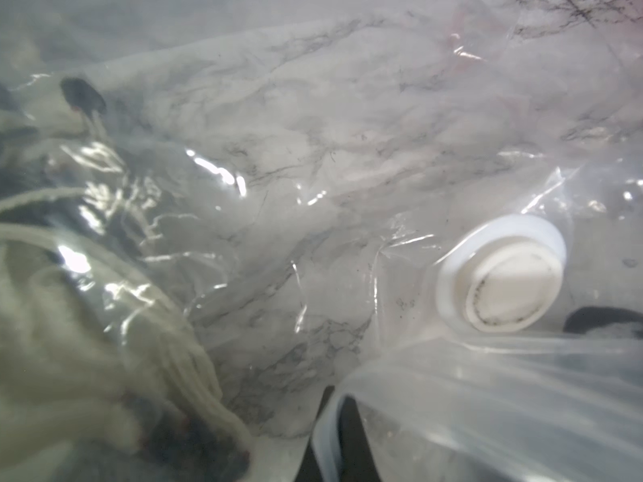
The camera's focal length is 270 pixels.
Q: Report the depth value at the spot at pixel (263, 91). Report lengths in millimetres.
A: 205
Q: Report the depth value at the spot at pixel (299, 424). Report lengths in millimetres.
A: 129
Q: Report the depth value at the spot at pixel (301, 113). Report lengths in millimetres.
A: 193
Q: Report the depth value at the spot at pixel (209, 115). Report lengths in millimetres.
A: 203
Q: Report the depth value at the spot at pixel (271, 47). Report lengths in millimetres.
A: 218
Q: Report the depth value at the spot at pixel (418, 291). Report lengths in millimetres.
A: 141
